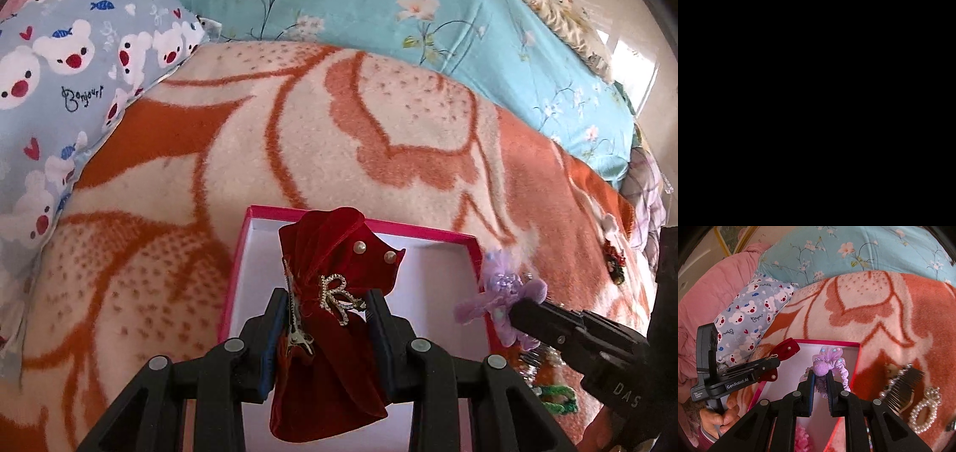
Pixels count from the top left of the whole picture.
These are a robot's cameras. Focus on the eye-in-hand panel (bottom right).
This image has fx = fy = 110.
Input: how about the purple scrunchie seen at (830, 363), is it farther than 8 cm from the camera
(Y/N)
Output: Y
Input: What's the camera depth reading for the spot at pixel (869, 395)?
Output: About 16 cm from the camera.
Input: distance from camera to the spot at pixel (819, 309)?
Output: 36 cm, roughly.
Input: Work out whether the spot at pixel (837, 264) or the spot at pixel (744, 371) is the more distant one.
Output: The spot at pixel (837, 264) is the more distant one.
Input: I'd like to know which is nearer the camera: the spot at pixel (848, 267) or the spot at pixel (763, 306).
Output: That would be the spot at pixel (848, 267).
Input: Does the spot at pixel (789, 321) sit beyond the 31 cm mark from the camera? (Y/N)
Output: Y
